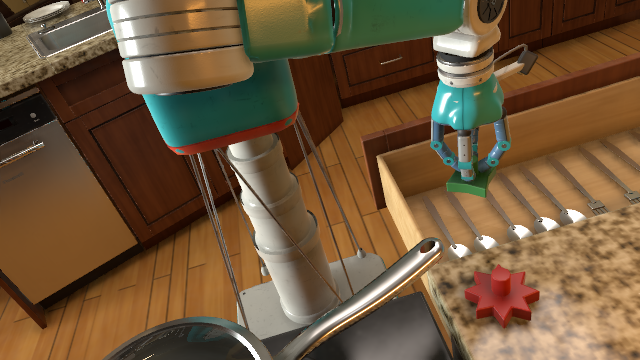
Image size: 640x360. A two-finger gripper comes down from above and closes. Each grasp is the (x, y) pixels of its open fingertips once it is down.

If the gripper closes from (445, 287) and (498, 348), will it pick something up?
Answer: No

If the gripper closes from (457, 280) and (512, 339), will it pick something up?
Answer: Yes

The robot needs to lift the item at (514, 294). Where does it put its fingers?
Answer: [[463, 279], [543, 310]]

